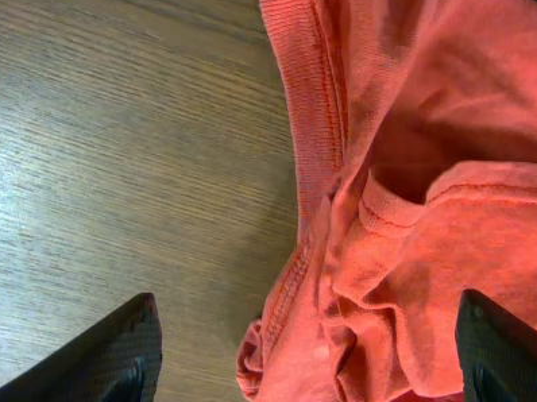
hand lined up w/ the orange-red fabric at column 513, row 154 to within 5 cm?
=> nope
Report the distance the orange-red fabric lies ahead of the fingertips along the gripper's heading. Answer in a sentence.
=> Measured along the approach axis, the fingertips are short of the orange-red fabric by 8.1 cm.
